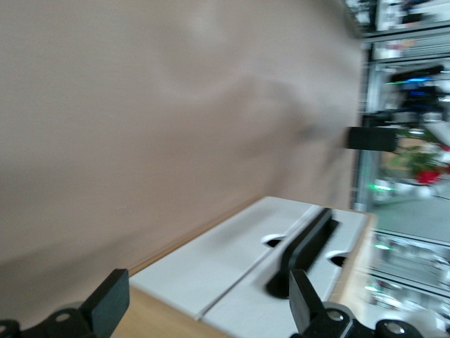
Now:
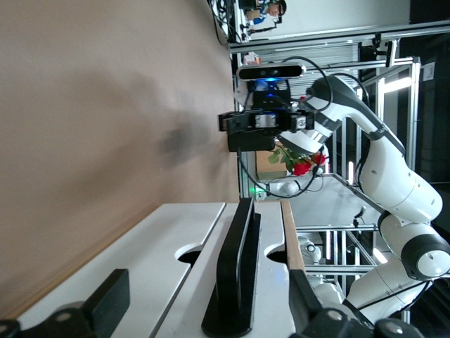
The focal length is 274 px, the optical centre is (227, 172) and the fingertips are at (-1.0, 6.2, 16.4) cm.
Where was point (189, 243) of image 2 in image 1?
[274, 233]
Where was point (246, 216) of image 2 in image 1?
[316, 223]
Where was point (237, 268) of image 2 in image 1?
[292, 258]
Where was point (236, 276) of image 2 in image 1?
[290, 263]
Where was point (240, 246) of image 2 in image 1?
[300, 244]
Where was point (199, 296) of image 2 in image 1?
[270, 269]
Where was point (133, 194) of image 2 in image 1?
[244, 185]
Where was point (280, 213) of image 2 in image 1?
[358, 225]
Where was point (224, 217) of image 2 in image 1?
[308, 218]
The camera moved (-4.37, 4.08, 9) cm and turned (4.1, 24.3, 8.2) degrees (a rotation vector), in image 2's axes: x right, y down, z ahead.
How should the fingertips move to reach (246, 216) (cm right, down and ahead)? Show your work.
Same point in image 1: (316, 223)
Lens distortion: small
Without the rotation = (316, 223) rotated by (-4.1, -24.3, -8.2) degrees = (205, 236)
Disparity in x = 205 - 246 = -41 px
Pixels from centre = 205 - 227 = -22 px
Depth = (focal length × move right - pixels from centre × move ahead) / disparity = (274 × (-4.37) - (-22) × 9) / (-41) = (-1197.38 - (-198)) / (-41) = -999.38 / (-41) = 24.4 cm
Right of the camera = (x - centre x) × depth / focal length = (246 - 227) × 24.4 / 274 = 1.7 cm
Down from the camera = (y - centre y) × depth / focal length = (216 - 172) × 24.4 / 274 = 3.9 cm
From the fingertips = (right, down, depth) - fingertips = (1.7, 3.9, 24.4) - (-1.0, 6.2, 16.4) = (2.7, -2.3, 8.0) cm
Is that point where the fingertips would close? no
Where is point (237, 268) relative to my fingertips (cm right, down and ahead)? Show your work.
Same point in image 1: (292, 258)
Lens distortion: small
Without the rotation = (292, 258) rotated by (-4.1, -24.3, -8.2) degrees = (188, 277)
Disparity in x = 188 - 237 = -49 px
Pixels from centre = 188 - 227 = -39 px
Depth = (focal length × move right - pixels from centre × move ahead) / disparity = (274 × (-4.37) - (-39) × 9) / (-49) = (-1197.38 - (-351)) / (-49) = -846.38 / (-49) = 17.3 cm
Right of the camera = (x - centre x) × depth / focal length = (237 - 227) × 17.3 / 274 = 0.6 cm
Down from the camera = (y - centre y) × depth / focal length = (268 - 172) × 17.3 / 274 = 6.1 cm
From the fingertips = (right, down, depth) - fingertips = (0.6, 6.1, 17.3) - (-1.0, 6.2, 16.4) = (1.6, -0.1, 0.9) cm
Is that point where the fingertips would close? maybe
